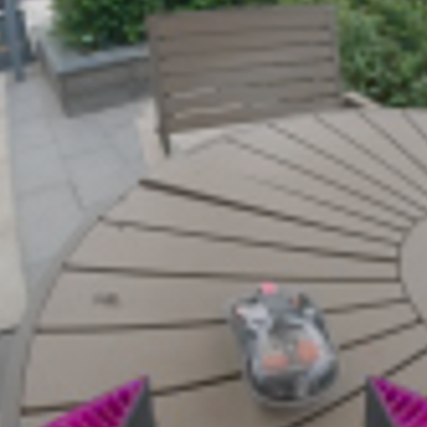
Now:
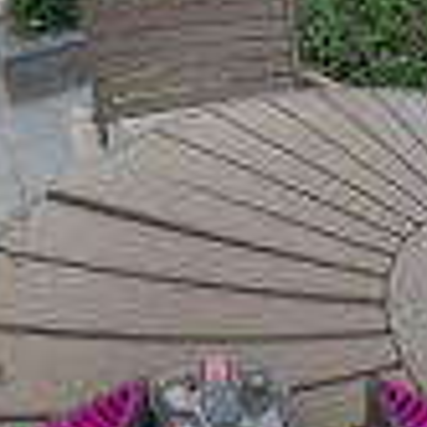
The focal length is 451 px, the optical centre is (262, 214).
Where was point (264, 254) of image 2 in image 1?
[311, 227]
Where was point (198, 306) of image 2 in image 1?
[262, 259]
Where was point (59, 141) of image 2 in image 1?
[112, 152]
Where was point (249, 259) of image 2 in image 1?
[299, 231]
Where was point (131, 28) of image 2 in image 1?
[192, 50]
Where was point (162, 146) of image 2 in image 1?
[229, 150]
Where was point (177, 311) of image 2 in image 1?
[247, 261]
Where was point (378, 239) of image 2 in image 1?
[396, 220]
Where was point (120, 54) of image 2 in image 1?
[182, 73]
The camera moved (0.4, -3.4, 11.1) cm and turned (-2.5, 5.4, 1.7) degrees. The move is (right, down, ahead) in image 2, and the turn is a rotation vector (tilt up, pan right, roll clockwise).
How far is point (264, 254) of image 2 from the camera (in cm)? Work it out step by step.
In image 1: (311, 227)
Lens distortion: small
Without the rotation = (311, 227) rotated by (2.5, -5.4, -1.7) degrees = (268, 206)
Parallax in y = 206 - 254 = -48 px
Pixels from centre = 206 - 214 = -8 px
Depth = (focal length * move down - pixels from centre * move ahead) / parallax = (451 * (-3.4) - (-8) * 11.1) / (-48) = (-1533.4 - (-88.8)) / (-48) = -1444.6 / (-48) = 30.1 cm
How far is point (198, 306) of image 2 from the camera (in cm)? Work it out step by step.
In image 1: (262, 259)
Lens distortion: small
Without the rotation = (262, 259) rotated by (2.5, -5.4, -1.7) degrees = (220, 240)
Parallax in y = 240 - 306 = -66 px
Pixels from centre = 240 - 214 = 26 px
Depth = (focal length * move down - pixels from centre * move ahead) / parallax = (451 * (-3.4) - 26 * 11.1) / (-66) = (-1533.4 - 288.6) / (-66) = -1822 / (-66) = 27.6 cm
